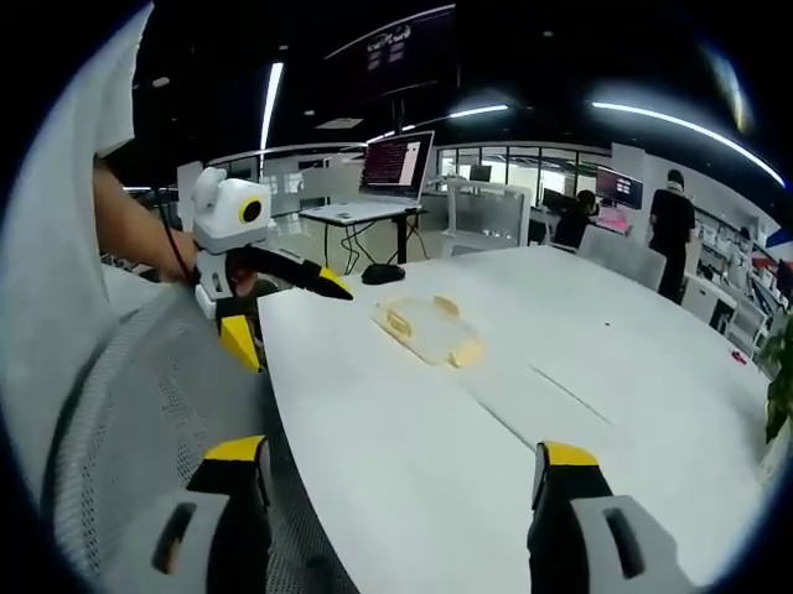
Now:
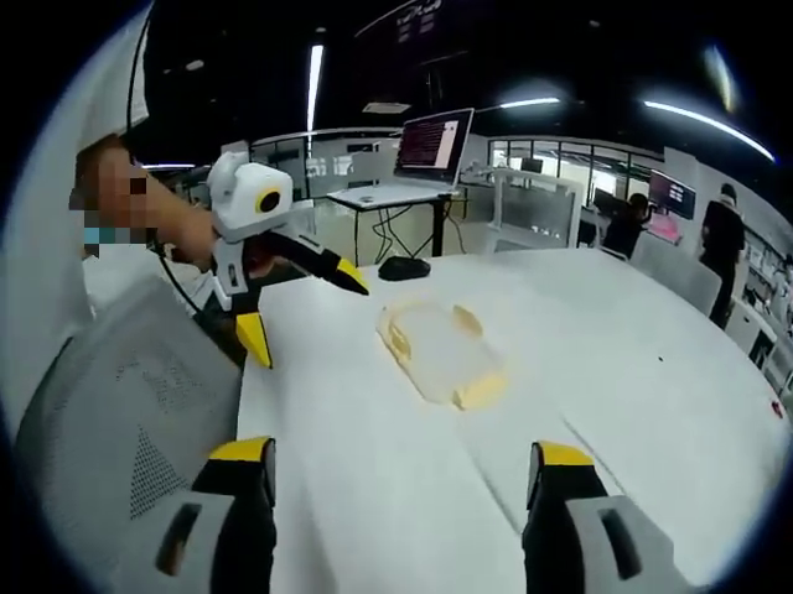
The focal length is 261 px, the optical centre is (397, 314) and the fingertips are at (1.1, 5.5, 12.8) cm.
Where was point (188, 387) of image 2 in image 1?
[217, 384]
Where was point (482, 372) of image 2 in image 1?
[466, 342]
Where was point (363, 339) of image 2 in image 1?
[361, 329]
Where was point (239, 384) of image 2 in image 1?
[265, 376]
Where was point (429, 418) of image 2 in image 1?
[434, 375]
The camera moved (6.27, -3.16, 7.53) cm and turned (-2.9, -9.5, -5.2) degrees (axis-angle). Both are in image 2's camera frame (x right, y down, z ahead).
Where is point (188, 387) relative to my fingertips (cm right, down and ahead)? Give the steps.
In image 1: (217, 384)
Lens distortion: too large to triangulate
Depth by eye ≈ 18.9 cm
Right of the camera ≈ -20.6 cm
Down from the camera ≈ 7.2 cm
From the fingertips = (right, down, depth) - fingertips = (-20.6, 7.2, 18.9) - (1.1, 5.5, 12.8) = (-21.7, 1.7, 6.1) cm
Would closing now pinch that exact spot? no
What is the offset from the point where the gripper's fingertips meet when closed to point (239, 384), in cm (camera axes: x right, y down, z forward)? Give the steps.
In image 1: (265, 376)
Lens distortion: too large to triangulate
Depth by eye ≈ 27.1 cm
Right of the camera ≈ -19.5 cm
Down from the camera ≈ 8.6 cm
From the fingertips = (right, down, depth) - fingertips = (-19.5, 8.6, 27.1) - (1.1, 5.5, 12.8) = (-20.6, 3.1, 14.3) cm
Would closing now pinch that exact spot? no
